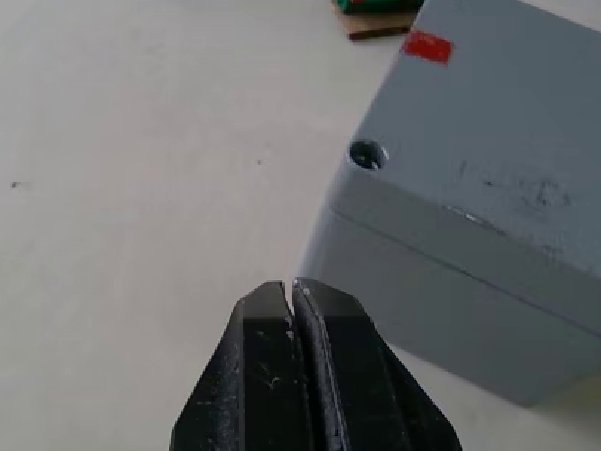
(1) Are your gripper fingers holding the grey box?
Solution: No, they aren't.
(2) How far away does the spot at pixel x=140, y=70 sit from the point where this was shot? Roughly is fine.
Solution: Approx. 20 centimetres
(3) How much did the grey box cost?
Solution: I can't tell the price of the box from this photo.
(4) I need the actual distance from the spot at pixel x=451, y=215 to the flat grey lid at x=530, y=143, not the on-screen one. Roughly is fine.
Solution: Approx. 3 centimetres
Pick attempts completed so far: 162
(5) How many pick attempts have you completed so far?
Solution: I have completed 162 pick attempts so far.
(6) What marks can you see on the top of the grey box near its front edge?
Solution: There are dark scuffs and scratches on the top near that edge.
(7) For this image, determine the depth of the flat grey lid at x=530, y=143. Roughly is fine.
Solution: Approx. 13 centimetres
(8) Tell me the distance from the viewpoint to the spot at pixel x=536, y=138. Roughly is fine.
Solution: Approx. 13 centimetres
